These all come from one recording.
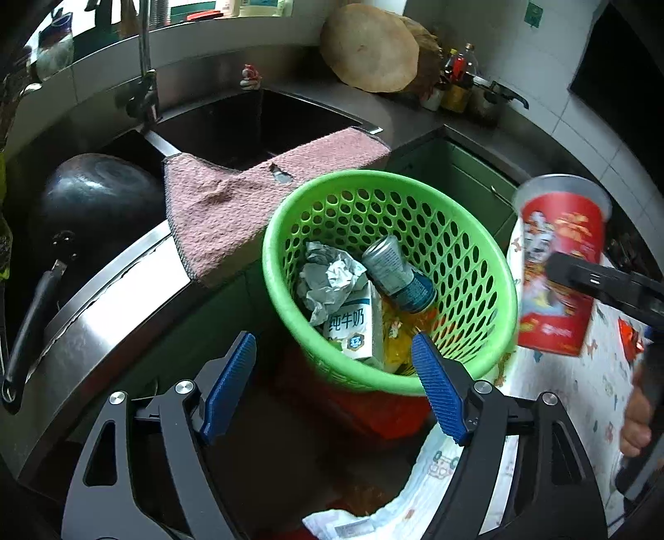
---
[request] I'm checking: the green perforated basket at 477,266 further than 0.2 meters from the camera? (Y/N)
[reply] Y
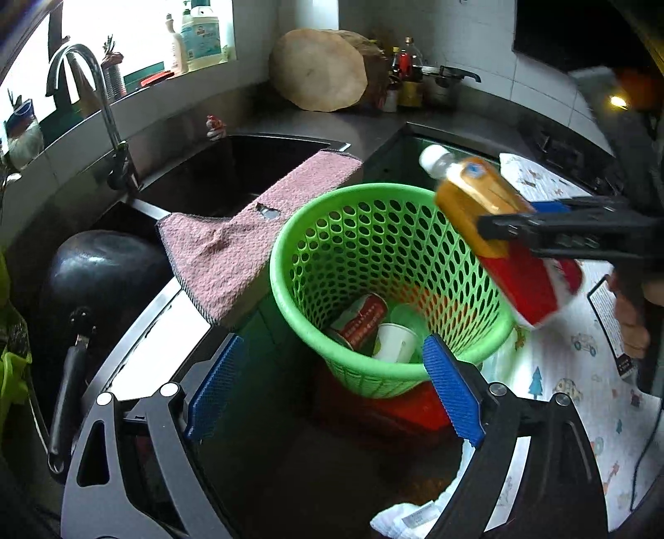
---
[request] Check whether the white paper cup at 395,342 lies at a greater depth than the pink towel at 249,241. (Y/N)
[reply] Y
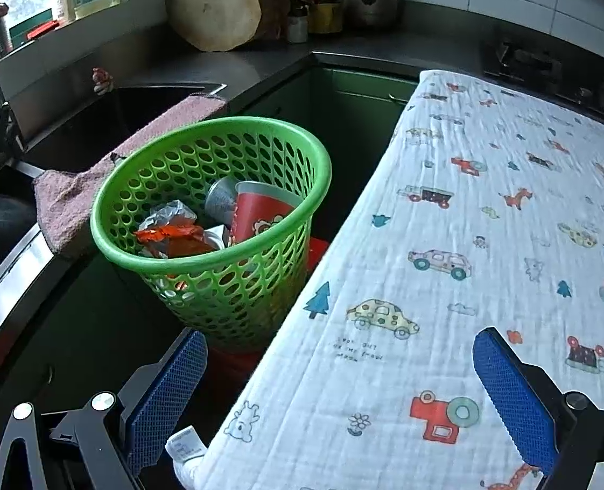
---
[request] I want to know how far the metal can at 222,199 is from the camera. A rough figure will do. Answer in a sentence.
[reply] Looking through the camera, the metal can at 222,199 is about 0.43 meters away.
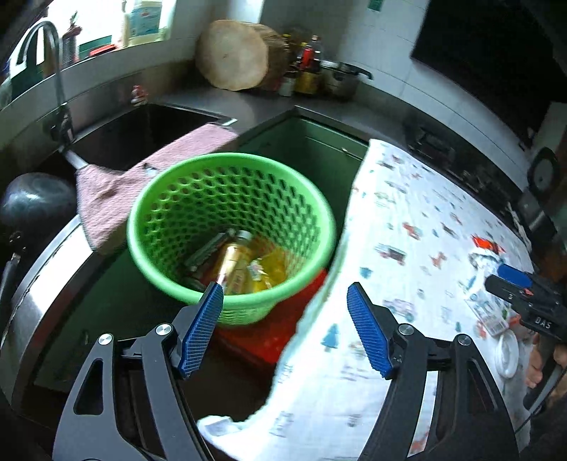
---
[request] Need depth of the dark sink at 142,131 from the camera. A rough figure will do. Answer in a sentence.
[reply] From the lens, the dark sink at 142,131 is about 0.57 meters away.
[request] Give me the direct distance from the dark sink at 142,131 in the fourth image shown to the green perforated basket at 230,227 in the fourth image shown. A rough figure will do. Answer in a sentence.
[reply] The Euclidean distance from the dark sink at 142,131 in the fourth image shown to the green perforated basket at 230,227 in the fourth image shown measures 0.51 meters.
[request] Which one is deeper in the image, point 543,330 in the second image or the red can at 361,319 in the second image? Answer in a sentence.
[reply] Of the pair the red can at 361,319 in the second image and point 543,330 in the second image, the one farther out is the red can at 361,319 in the second image.
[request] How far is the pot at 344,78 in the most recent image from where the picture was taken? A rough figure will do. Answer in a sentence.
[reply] From the look of it, the pot at 344,78 in the most recent image is 0.81 meters from the camera.
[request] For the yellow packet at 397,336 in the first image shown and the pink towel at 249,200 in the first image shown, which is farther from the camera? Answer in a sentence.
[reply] Checking the yellow packet at 397,336 in the first image shown against the pink towel at 249,200 in the first image shown, the farther from the camera turns out to be the yellow packet.
